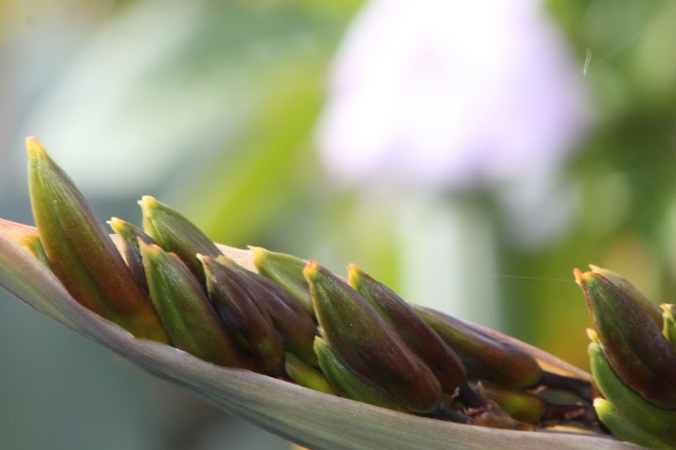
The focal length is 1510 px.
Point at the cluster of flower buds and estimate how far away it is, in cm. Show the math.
Position in the image: (291, 316)
Edges: (35, 222), (595, 423)
Size in the image = sqrt((595 - 35)^2 + (423 - 222)^2) = 595 px
True size ≈ 8.0 cm
Distance from the camera = focal length * true size / size in the image = 1510 * 8.0 / 595 = 20.3 cm
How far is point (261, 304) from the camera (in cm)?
20.3
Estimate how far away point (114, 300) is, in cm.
20.0
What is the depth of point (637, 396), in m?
0.199
